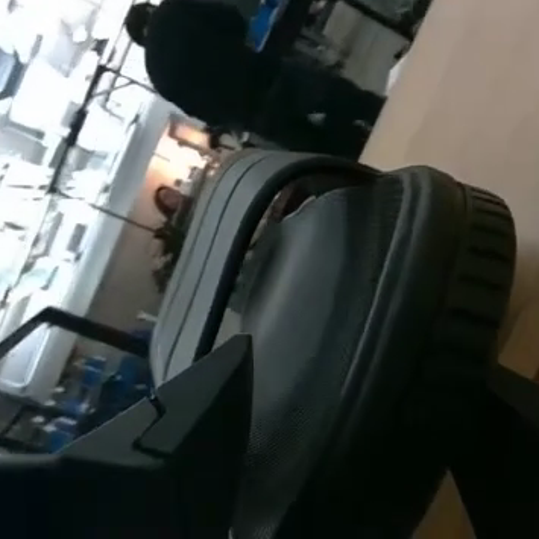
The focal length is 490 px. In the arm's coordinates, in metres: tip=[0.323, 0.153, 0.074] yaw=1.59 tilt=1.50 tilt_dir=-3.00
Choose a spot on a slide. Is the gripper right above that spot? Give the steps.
Slide: pixel (368, 310)
Where the gripper would land: (341, 356)
Gap right in the image: about 0.021 m
Gap up in the image: about -0.015 m, ignoring height (the point only appears above the landing spot because of the viewpoint)
Image right, in the arm's axes = (cos(yaw), sin(yaw)) = (cos(1.59), sin(1.59)) = (-0.019, 1.000)
Image up, in the arm's axes = (-sin(yaw), cos(yaw)) = (-1.000, -0.019)
Move = gap right * image right + gap up * image up = 0.021 * (-0.019, 1.000) + (-0.015) * (-1.000, -0.019) = (0.015, 0.021) m
New position = tip + move = (0.323, 0.153) + (0.015, 0.021) = (0.338, 0.174) m
Distance to move = sqrt(0.015^2 + 0.021^2) = 0.026 m
Lined up (within 0.02 m)? 0.026 >= 0.02, so no
